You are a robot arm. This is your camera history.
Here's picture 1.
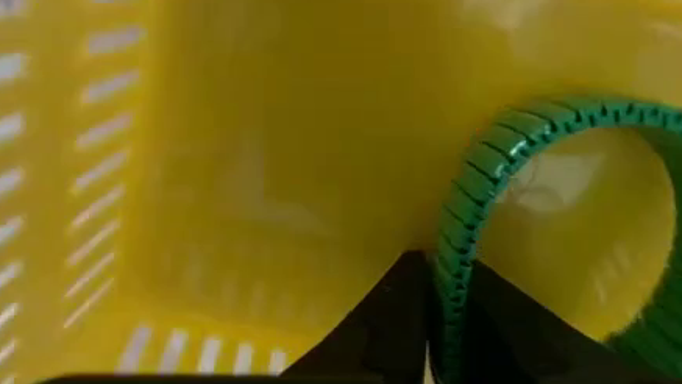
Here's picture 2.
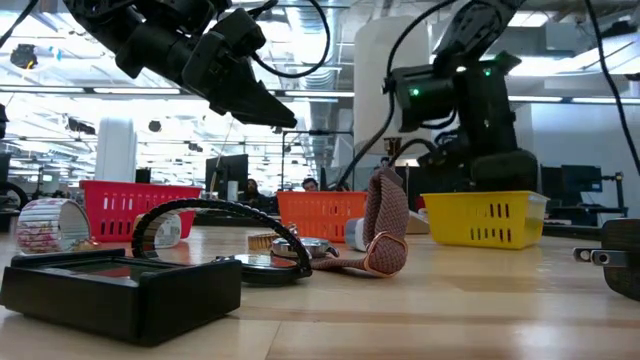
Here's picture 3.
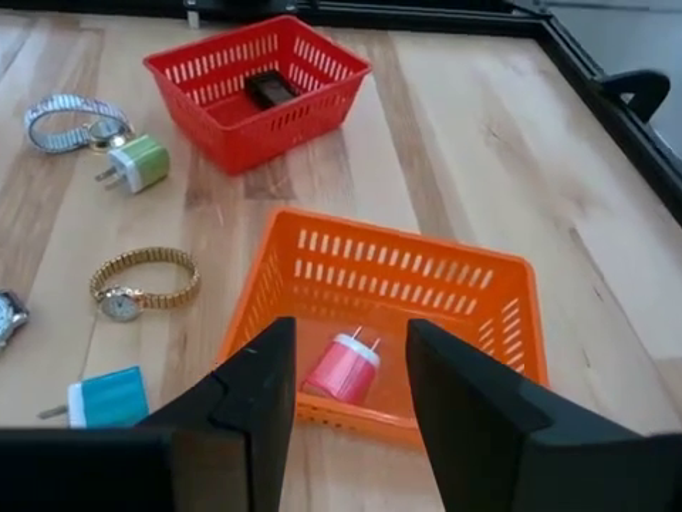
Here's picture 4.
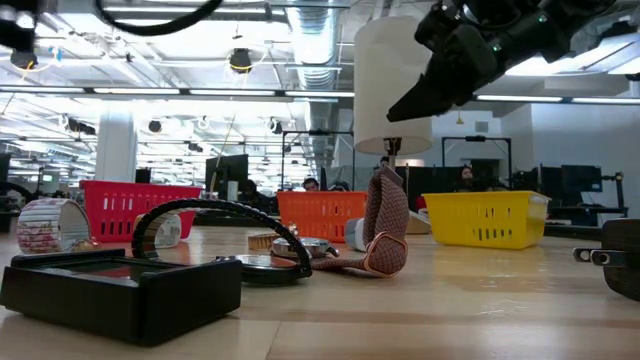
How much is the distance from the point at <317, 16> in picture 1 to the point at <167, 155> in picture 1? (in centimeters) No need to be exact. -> 4 centimetres.
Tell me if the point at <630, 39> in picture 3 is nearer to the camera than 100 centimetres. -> No.
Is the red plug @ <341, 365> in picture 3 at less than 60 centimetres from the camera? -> Yes.
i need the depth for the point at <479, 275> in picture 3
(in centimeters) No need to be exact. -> 28 centimetres.
